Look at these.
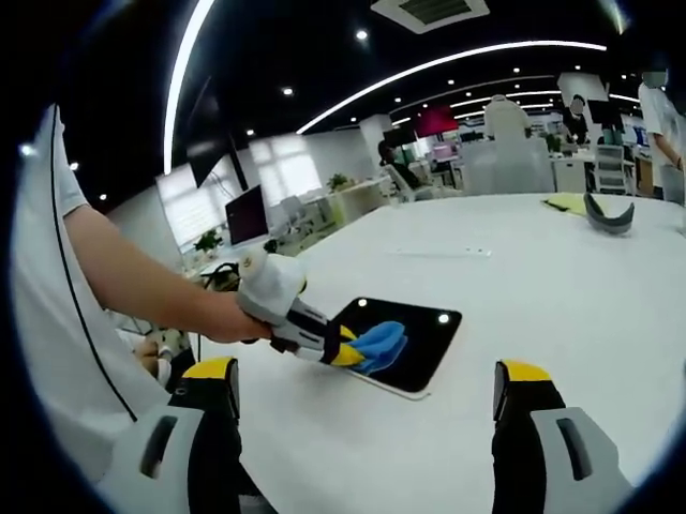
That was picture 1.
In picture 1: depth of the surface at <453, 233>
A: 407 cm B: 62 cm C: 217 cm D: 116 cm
B: 62 cm
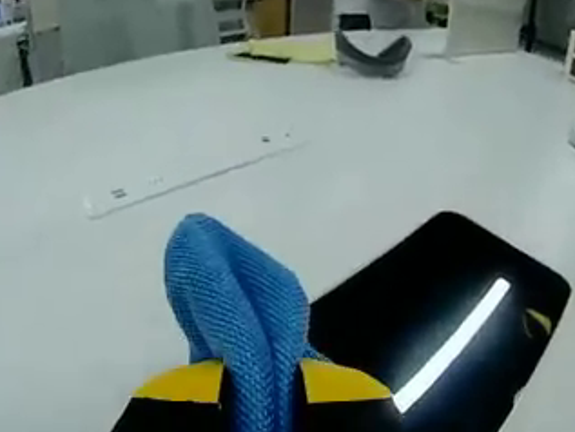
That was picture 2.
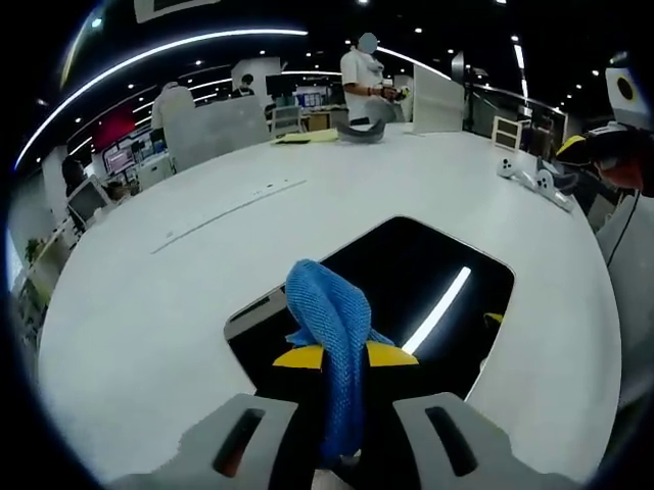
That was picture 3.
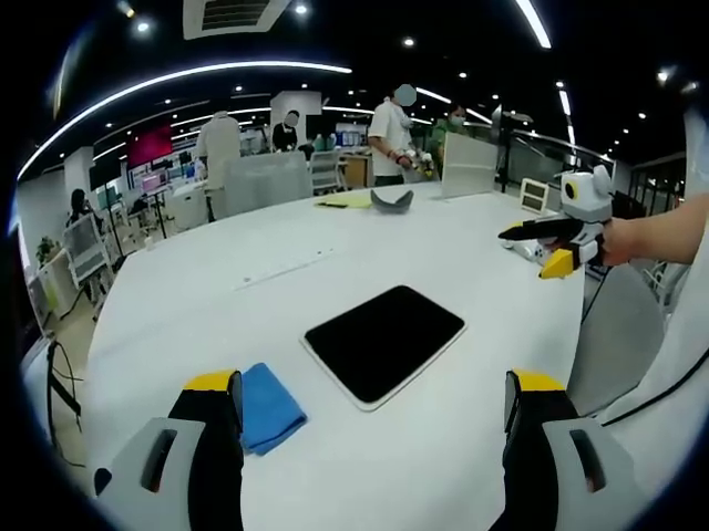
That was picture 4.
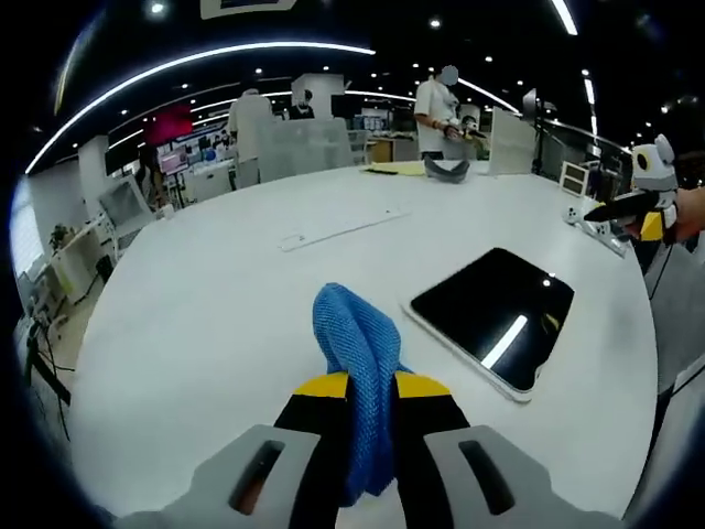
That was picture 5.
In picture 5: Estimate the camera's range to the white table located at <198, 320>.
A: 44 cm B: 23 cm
B: 23 cm
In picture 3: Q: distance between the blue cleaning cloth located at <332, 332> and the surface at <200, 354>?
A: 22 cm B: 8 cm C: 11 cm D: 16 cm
C: 11 cm
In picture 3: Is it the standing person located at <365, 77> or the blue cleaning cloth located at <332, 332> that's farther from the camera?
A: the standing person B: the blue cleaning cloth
A: the standing person
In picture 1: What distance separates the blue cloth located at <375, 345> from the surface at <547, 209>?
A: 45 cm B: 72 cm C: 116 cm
B: 72 cm
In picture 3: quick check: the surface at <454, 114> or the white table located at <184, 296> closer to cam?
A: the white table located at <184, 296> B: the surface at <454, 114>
A: the white table located at <184, 296>
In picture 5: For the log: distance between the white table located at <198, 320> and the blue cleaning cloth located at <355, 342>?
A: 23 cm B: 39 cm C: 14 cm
A: 23 cm
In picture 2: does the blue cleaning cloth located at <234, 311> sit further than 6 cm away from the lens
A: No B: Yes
B: Yes
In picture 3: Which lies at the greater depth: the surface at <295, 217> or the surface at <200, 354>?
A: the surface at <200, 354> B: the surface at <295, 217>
B: the surface at <295, 217>
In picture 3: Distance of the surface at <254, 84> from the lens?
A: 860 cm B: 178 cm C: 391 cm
C: 391 cm
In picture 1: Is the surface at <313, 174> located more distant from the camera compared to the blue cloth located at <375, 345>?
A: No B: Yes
B: Yes
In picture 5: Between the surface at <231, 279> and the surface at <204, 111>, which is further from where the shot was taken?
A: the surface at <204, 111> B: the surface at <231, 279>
A: the surface at <204, 111>
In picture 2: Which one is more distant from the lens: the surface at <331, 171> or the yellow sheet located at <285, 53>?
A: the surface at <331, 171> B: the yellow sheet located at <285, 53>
B: the yellow sheet located at <285, 53>
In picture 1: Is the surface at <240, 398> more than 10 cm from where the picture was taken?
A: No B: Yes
B: Yes
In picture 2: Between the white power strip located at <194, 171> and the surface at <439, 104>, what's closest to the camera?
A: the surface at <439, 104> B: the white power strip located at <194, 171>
B: the white power strip located at <194, 171>
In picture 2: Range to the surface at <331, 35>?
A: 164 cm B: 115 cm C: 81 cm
B: 115 cm
